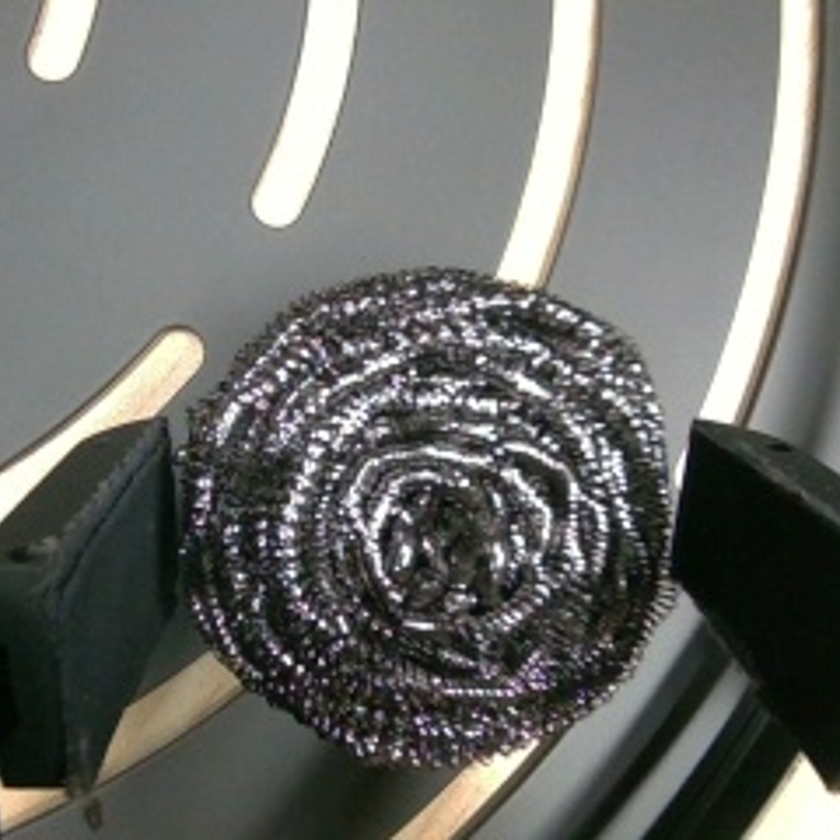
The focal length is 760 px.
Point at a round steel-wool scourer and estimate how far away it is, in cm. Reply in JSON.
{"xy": [425, 551], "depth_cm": 8.0}
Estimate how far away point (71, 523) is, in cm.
6.9
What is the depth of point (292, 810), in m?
0.117
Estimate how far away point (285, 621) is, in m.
0.081
